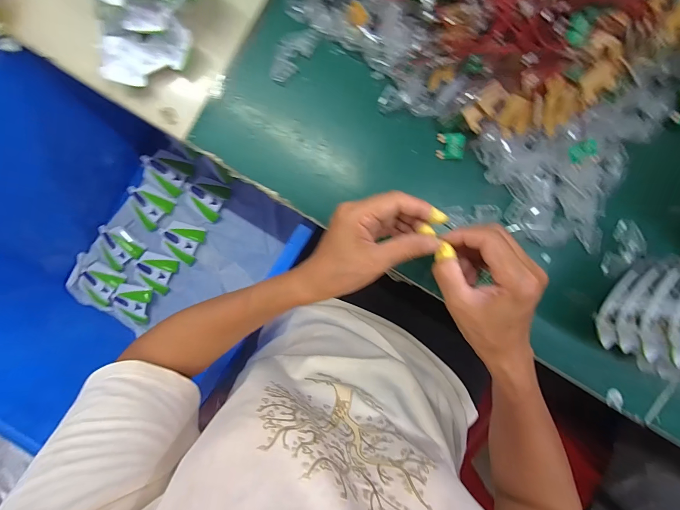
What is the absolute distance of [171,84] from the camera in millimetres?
371

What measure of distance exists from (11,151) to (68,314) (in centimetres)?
40.3

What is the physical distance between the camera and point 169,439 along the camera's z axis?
26.4 cm

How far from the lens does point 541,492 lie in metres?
0.296

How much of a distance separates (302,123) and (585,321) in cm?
40.6

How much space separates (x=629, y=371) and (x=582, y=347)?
0.047 m

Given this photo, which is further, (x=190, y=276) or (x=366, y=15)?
(x=190, y=276)

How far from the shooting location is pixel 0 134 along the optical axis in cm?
50.5

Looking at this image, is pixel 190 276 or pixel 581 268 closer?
pixel 581 268

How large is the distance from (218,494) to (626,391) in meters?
0.439

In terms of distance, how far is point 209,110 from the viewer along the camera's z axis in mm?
377

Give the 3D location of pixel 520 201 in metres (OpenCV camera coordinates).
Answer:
(0.202, -0.060, 0.354)

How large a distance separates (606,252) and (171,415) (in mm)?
484

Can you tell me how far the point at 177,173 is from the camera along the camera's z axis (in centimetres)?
73.9

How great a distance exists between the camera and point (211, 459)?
8.84 inches

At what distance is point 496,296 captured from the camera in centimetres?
24.6

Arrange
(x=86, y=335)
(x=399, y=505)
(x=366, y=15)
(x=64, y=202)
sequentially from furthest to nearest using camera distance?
(x=86, y=335)
(x=64, y=202)
(x=366, y=15)
(x=399, y=505)

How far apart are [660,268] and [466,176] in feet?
0.705

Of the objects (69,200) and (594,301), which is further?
(69,200)

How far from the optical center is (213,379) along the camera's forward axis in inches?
17.51

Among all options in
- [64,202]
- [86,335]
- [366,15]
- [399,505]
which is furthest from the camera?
[86,335]

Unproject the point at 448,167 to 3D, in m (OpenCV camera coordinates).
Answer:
(0.126, -0.101, 0.364)

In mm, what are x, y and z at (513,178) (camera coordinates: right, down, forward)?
(191, -84, 348)
